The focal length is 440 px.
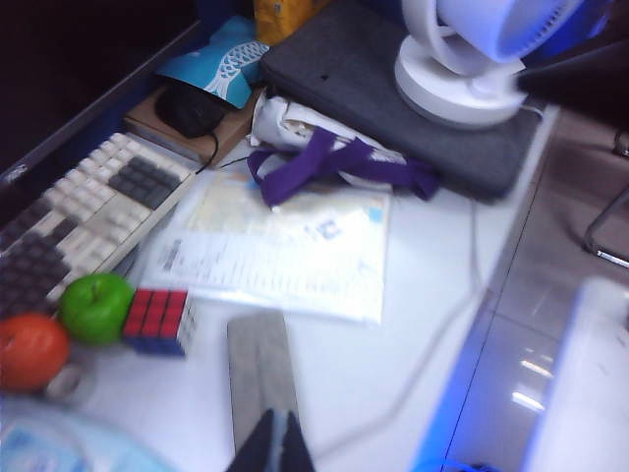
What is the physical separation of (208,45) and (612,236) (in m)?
1.304

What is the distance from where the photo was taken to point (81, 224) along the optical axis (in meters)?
0.554

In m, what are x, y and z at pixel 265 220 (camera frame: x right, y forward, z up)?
(-0.078, 0.608, 0.022)

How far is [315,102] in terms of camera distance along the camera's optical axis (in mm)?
659

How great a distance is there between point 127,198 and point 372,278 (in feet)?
1.103

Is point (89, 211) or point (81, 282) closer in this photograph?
point (81, 282)

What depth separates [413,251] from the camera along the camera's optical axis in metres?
0.591

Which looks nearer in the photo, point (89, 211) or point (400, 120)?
point (89, 211)

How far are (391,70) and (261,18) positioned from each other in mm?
250

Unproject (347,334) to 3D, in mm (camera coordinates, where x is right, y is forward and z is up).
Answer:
(29, 523, -115)

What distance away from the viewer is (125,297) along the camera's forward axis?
48.2cm

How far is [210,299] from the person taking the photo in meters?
0.546

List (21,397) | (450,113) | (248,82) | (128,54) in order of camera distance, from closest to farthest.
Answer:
(21,397), (128,54), (450,113), (248,82)

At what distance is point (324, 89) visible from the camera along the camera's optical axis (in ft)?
2.150

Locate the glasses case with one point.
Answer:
(260,369)

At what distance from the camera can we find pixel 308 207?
0.623m

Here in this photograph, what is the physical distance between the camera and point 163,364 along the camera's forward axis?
1.635 feet

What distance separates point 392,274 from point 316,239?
4.31 inches
